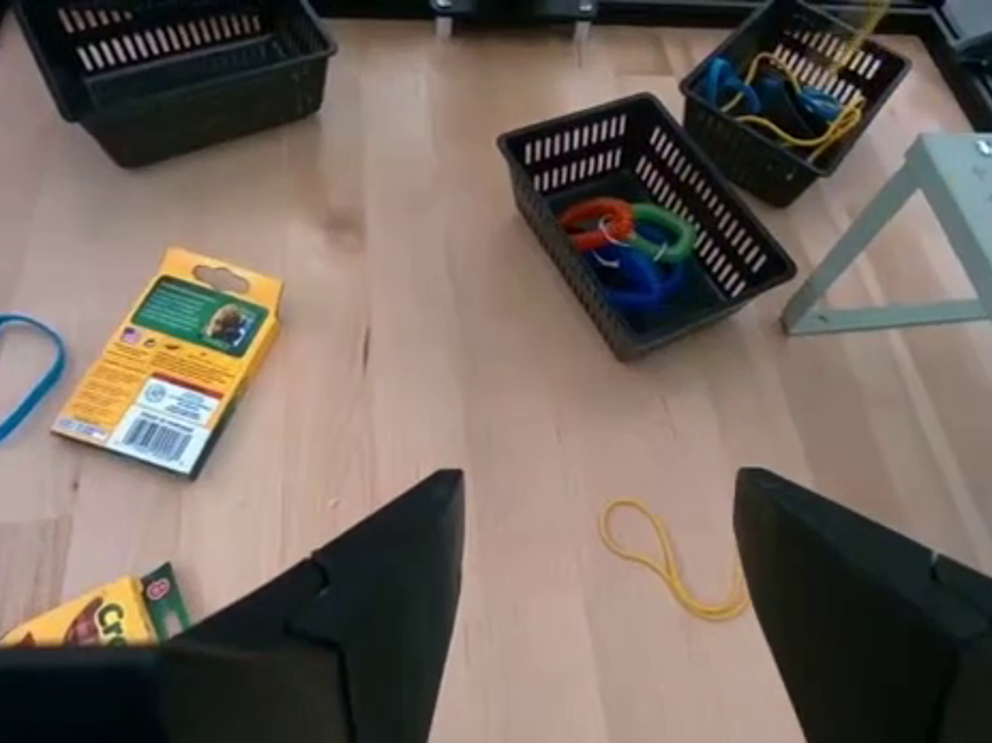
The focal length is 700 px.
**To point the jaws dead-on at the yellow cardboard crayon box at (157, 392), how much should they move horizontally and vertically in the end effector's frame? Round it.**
left: 20cm, down: 7cm

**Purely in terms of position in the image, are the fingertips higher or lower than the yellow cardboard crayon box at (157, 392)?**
lower

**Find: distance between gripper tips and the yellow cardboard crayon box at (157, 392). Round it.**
31cm

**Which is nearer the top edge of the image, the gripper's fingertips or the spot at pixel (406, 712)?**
the gripper's fingertips

